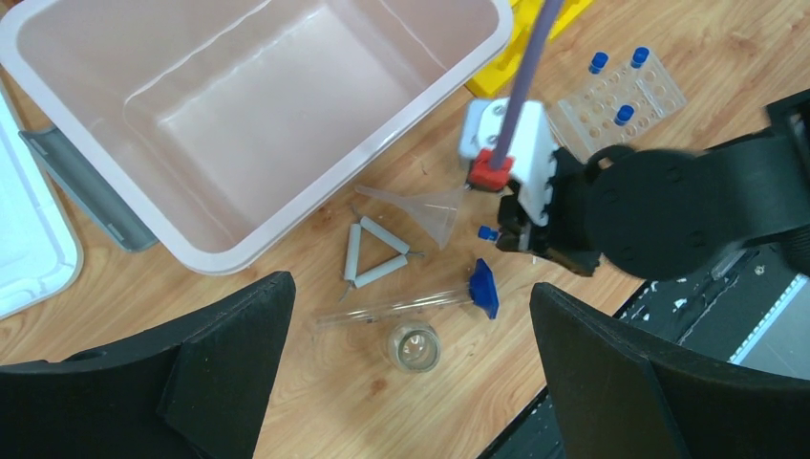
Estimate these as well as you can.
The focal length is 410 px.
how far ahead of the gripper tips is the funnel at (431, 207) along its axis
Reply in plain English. About 210 millimetres.
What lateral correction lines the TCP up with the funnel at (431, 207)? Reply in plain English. Looks like 16 millimetres to the right.
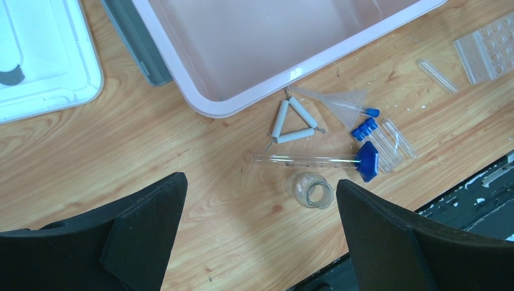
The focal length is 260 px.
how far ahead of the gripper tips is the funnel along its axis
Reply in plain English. About 204 millimetres.
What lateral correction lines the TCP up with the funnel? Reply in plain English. Looks like 114 millimetres to the right.
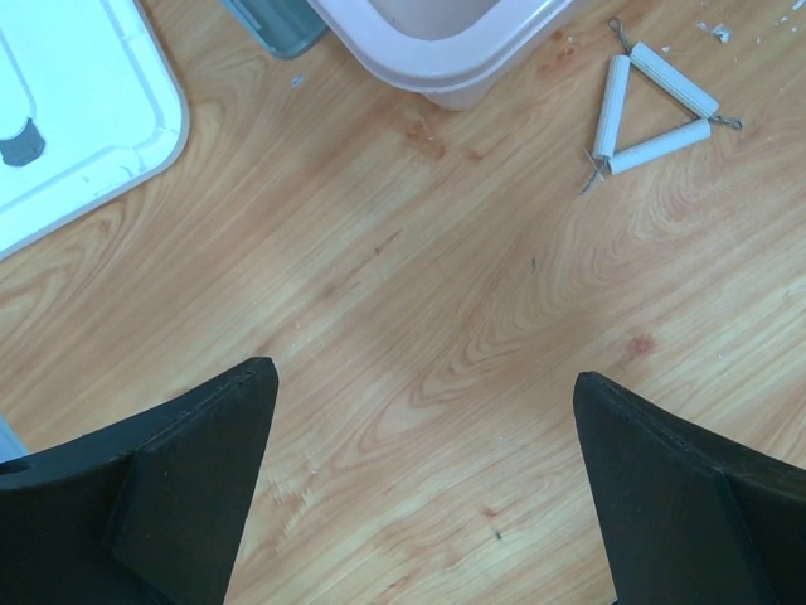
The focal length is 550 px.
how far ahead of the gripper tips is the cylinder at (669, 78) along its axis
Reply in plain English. About 196 millimetres.
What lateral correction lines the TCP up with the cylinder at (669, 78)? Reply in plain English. Looks like 126 millimetres to the right.
